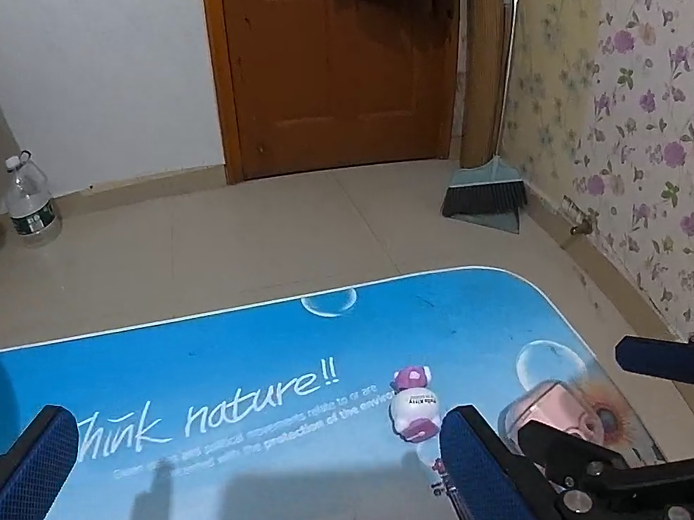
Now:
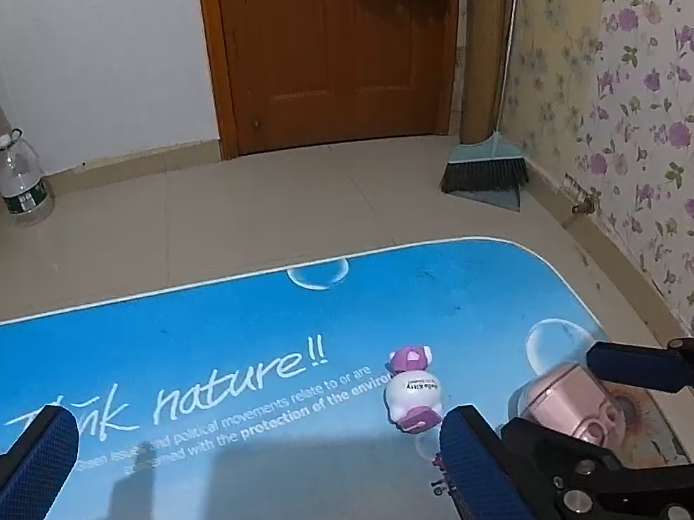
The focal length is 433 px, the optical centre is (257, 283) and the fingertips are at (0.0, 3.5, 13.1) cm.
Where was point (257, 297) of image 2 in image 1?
[274, 323]
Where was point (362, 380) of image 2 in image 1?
[369, 396]
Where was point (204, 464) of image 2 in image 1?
[228, 472]
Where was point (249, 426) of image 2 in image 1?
[271, 437]
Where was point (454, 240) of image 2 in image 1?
[454, 269]
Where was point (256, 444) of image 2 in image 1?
[277, 453]
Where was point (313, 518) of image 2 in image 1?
[329, 516]
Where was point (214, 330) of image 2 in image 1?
[238, 352]
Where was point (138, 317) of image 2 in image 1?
[163, 341]
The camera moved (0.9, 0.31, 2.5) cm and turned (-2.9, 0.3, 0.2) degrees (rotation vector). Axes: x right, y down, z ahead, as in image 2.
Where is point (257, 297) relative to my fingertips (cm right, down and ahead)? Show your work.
Match in image 1: (274, 323)
Lens distortion: small
Without the rotation = (274, 323) rotated by (2.9, -0.3, -0.2) degrees = (272, 301)
Shift in x = 272 − 257 = 15 px
Pixels from centre = 272 − 257 = 15 px
Depth = (focal length × move right − pixels from centre × move ahead) / shift = (433 × 0.9 − 15 × 2.5) / 15 = (389.7 − 37.5) / 15 = 352.2 / 15 = 23.5 cm
Right of the camera = (x − centre x) × depth / focal length = (257 − 257) × 23.5 / 433 = 0.0 cm
Down from the camera = (y − centre y) × depth / focal length = (297 − 283) × 23.5 / 433 = 0.8 cm
From the fingertips = (right, down, depth) − fingertips = (0.0, 0.8, 23.5) − (0.0, 3.5, 13.1) = (0.0, -2.7, 10.4) cm
Between the fingers? no
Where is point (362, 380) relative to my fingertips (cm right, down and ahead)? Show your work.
Match in image 1: (369, 396)
Lens distortion: small
Without the rotation = (369, 396) rotated by (2.9, -0.3, -0.2) degrees = (366, 372)
Shift in y = 372 − 380 = -8 px, too small to triangulate
Depth ≈ 18.2 cm
Right of the camera ≈ 4.6 cm
Down from the camera ≈ 4.2 cm
From the fingertips = (right, down, depth) − fingertips = (4.6, 4.2, 18.2) − (0.0, 3.5, 13.1) = (4.6, 0.7, 5.1) cm
Between the fingers? no
